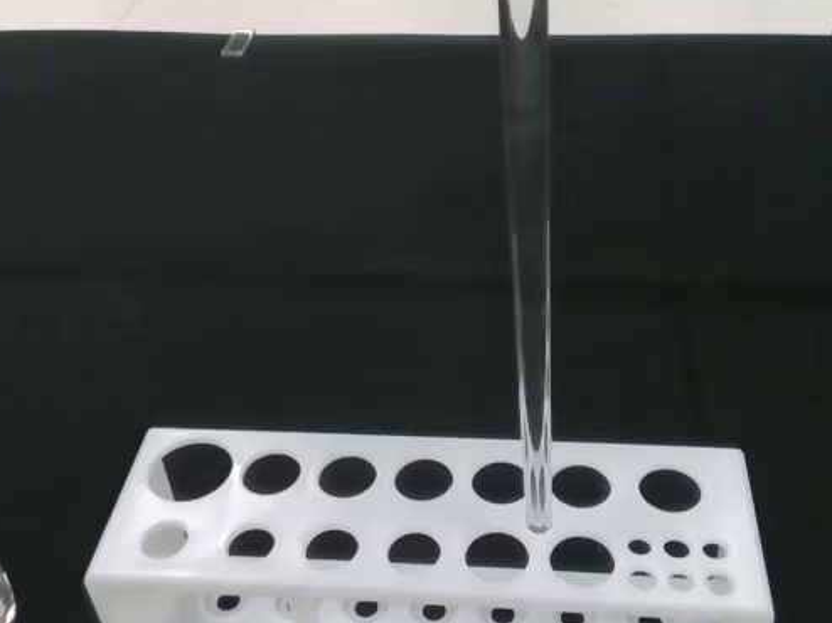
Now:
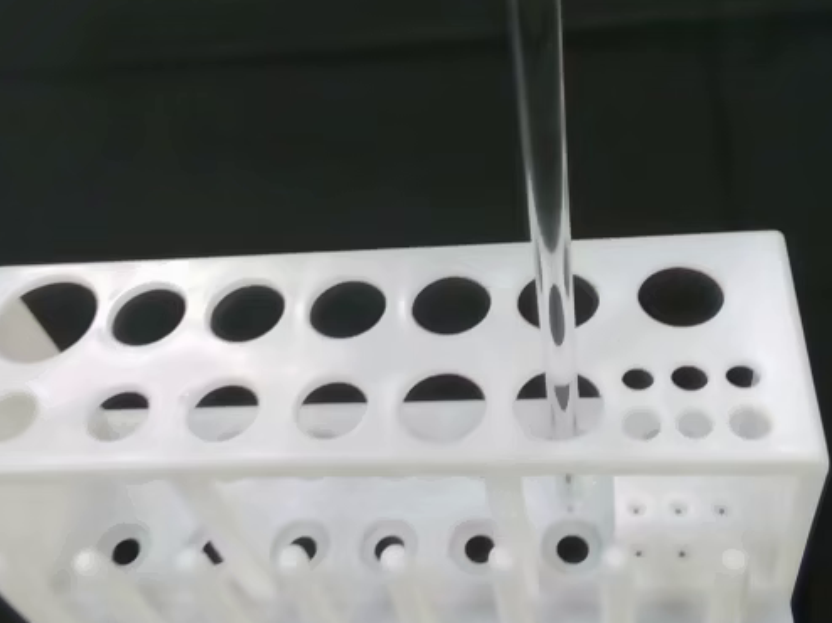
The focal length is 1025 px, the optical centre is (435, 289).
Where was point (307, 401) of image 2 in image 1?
[394, 546]
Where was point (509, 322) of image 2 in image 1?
[545, 498]
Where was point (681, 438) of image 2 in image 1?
[671, 591]
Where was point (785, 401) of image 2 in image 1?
[745, 570]
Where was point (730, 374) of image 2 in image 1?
[705, 548]
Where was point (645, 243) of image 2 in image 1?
[643, 449]
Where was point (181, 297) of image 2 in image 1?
[296, 461]
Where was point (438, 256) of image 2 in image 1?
[491, 446]
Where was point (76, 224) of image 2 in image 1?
[166, 401]
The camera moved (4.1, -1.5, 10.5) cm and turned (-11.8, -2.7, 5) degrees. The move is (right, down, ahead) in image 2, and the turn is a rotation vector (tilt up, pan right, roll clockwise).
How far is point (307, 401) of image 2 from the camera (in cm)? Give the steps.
Match in image 1: (394, 546)
Lens distortion: small
Corrected for the turn = (394, 546) rotated by (11.8, 2.7, -5) degrees = (456, 330)
Disparity in x = 456 - 307 = 149 px
Pixels from centre = 456 - 435 = 21 px
Depth = (focal length * move right - pixels from centre * move ahead) / disparity = (1025 * 4.1 - 21 * 10.5) / 149 = (4202.5 - 220.5) / 149 = 3982 / 149 = 26.7 cm
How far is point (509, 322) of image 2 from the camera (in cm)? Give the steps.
Match in image 1: (545, 498)
Lens distortion: small
Corrected for the turn = (545, 498) rotated by (11.8, 2.7, -5) degrees = (600, 273)
Disparity in x = 600 - 509 = 91 px
Pixels from centre = 600 - 435 = 165 px
Depth = (focal length * move right - pixels from centre * move ahead) / disparity = (1025 * 4.1 - 165 * 10.5) / 91 = (4202.5 - 1732.5) / 91 = 2470 / 91 = 27.1 cm
